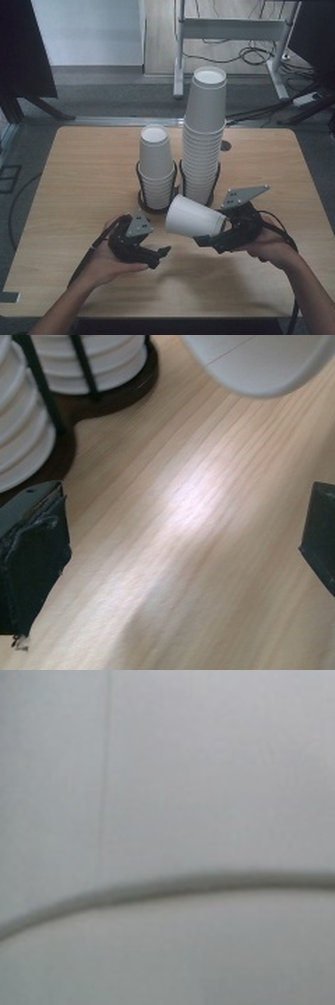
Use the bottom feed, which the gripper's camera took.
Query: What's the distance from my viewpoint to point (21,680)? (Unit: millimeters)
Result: 69 millimeters.
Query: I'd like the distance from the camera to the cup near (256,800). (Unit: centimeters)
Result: 5.5 centimeters.
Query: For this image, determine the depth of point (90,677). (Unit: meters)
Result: 0.063 meters.
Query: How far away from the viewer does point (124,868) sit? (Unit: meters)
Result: 0.054 meters.
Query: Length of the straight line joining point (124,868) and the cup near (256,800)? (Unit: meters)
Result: 0.013 meters.
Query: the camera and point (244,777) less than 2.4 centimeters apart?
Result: No.
